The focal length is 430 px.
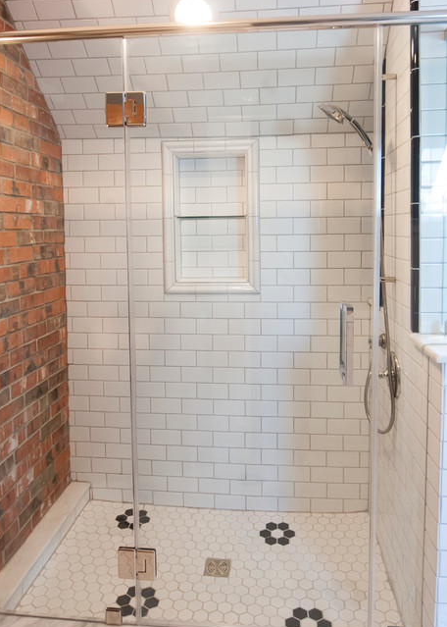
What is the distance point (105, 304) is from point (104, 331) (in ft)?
0.42

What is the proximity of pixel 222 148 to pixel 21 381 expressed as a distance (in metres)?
1.25

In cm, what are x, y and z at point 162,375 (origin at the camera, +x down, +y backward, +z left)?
(26, -203, 27)

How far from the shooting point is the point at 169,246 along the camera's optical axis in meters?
1.89

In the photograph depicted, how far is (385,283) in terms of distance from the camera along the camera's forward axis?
150cm

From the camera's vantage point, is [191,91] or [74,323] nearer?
[191,91]

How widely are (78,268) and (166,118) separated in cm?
83

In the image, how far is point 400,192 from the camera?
133 cm

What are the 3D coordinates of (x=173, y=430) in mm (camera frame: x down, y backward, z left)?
(512, -2074, 217)

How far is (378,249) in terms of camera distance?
52.6 inches

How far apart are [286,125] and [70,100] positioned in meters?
0.95

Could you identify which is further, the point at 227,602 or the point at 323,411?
the point at 323,411

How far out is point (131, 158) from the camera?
1.78m

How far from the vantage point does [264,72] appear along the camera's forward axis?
161 cm

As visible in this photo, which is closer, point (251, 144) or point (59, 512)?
point (251, 144)

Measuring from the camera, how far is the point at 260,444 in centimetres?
205

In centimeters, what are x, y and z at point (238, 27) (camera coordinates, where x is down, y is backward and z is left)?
(-87, -121, -5)

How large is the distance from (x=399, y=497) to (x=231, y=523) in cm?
79

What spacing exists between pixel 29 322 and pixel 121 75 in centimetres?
107

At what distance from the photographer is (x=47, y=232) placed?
6.42ft

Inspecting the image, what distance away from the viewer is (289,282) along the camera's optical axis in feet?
6.21
